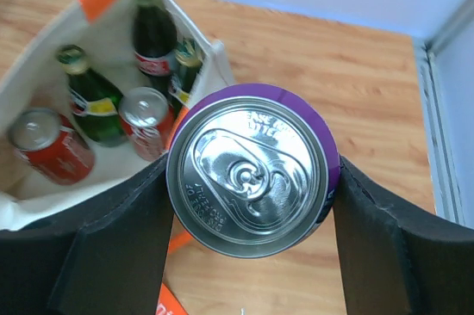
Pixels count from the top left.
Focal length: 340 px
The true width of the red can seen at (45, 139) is 6 centimeters.
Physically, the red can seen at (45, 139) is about 11 centimeters in length.
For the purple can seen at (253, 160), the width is 6 centimeters.
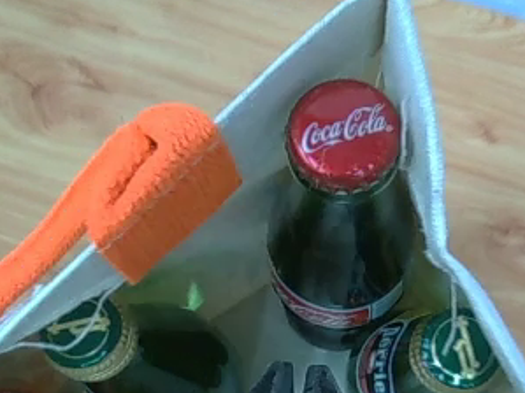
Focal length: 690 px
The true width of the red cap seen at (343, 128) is 3 centimeters.
